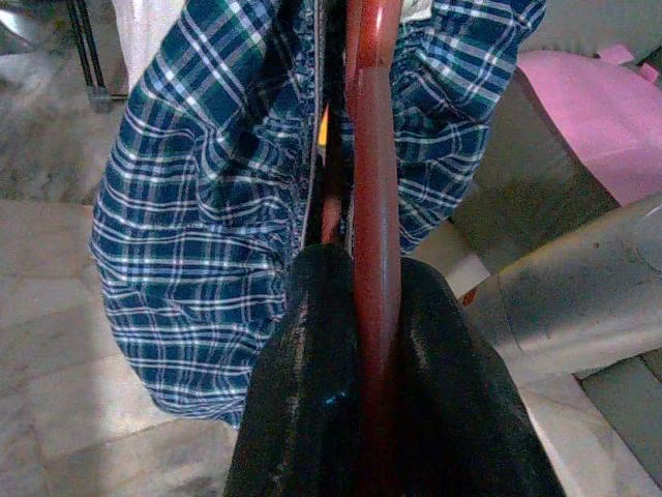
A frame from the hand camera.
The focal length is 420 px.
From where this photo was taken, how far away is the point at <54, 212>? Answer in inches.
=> 38.2in
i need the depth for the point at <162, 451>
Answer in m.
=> 0.716m
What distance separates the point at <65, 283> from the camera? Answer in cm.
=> 88.2cm
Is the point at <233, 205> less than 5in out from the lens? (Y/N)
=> N
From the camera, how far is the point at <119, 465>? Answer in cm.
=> 69.5cm
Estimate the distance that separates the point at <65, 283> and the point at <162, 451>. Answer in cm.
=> 42.2cm
